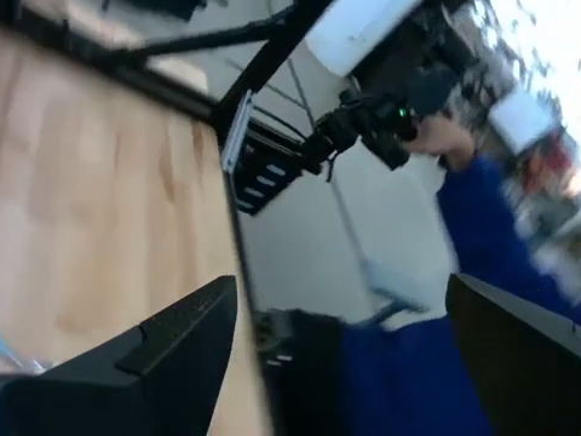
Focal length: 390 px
Input: Checking: how far is the point at (548,109) from my camera right now?
Output: 12.1 feet
Input: Of the point at (346,189) and the point at (544,114), which has the smaller depth?
Output: the point at (346,189)
Input: How far apart are the point at (416,229) and the point at (557,175) in real space, point to point?
Output: 5.1 feet
Input: What's the distance from my viewpoint to the point at (522,80)?
Output: 12.7 feet
Input: Need to know the nearer one: the point at (350,142) or the point at (557,175).
Output: the point at (350,142)
Input: Camera-to-point at (416,229) range?
Output: 10.9 feet
